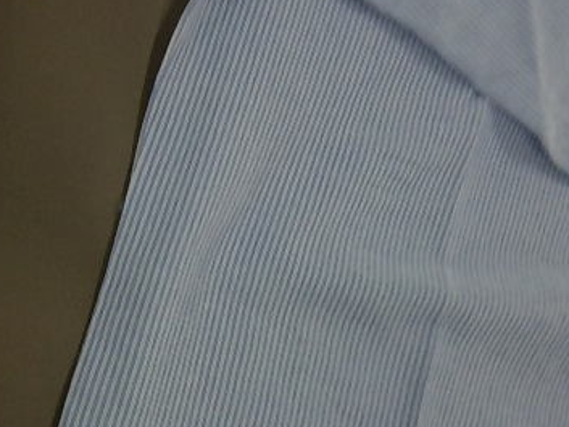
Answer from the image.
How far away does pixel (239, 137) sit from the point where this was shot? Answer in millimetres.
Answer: 265 millimetres
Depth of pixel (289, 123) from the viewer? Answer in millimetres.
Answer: 276 millimetres
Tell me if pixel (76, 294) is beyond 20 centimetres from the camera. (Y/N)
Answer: Y
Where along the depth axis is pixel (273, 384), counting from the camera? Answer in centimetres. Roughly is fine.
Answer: 26 centimetres
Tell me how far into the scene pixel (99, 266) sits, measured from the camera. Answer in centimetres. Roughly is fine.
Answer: 24 centimetres
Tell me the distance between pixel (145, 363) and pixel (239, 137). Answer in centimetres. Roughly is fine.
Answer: 8 centimetres
